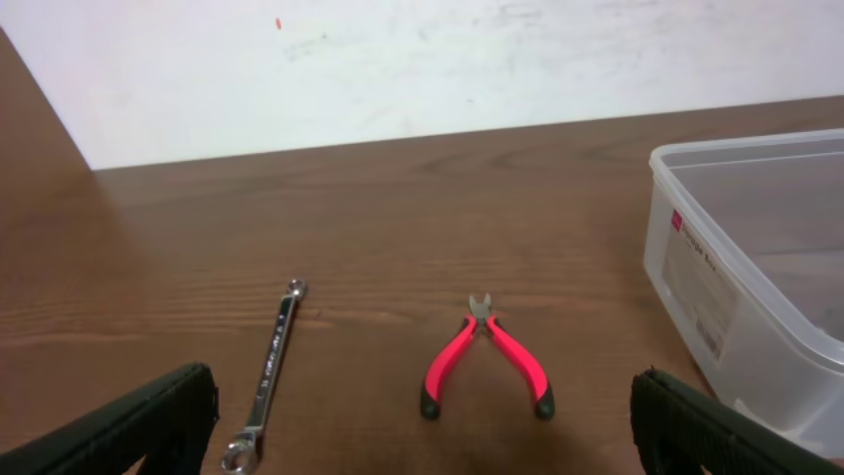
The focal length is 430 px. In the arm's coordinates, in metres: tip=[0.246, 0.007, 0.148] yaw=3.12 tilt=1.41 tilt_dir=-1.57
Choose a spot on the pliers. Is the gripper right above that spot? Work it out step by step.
Pliers: at (518, 358)
Going straight down, the gripper lands: below the picture
Gap right in the picture ≈ 0.044 m
Gap up in the picture ≈ 0.123 m
Picture right, in the arm's axes = (cos(yaw), sin(yaw)) = (cos(3.12), sin(3.12)) = (-1.000, 0.022)
Picture up, in the arm's axes = (-sin(yaw), cos(yaw)) = (-0.022, -1.000)
Move = gap right × picture right + gap up × picture up = 0.044 × (-1.000, 0.022) + 0.123 × (-0.022, -1.000) = (-0.047, -0.122) m
Goal = tip + move = (0.246, 0.007) + (-0.047, -0.122) = (0.199, -0.115) m
Length of the move = √((-0.047)² + (-0.122)²) = 0.131 m
Lined up (within 0.02 m)? 0.131 ≥ 0.02, so no
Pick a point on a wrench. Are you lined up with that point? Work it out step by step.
Wrench: at (271, 376)
Going straight down, the gripper lands: below the picture
Gap right in the picture ≈ -0.126 m
Gap up in the picture ≈ 0.128 m
Picture right, in the arm's axes = (cos(yaw), sin(yaw)) = (cos(3.12), sin(3.12)) = (-1.000, 0.022)
Picture up, in the arm's axes = (-sin(yaw), cos(yaw)) = (-0.022, -1.000)
Move = gap right × picture right + gap up × picture up = -0.126 × (-1.000, 0.022) + 0.128 × (-0.022, -1.000) = (0.123, -0.131) m
Goal = tip + move = (0.246, 0.007) + (0.123, -0.131) = (0.369, -0.124) m
Length of the move = √(0.123² + (-0.131)²) = 0.180 m
Lined up (within 0.02 m)? 0.180 ≥ 0.02, so no
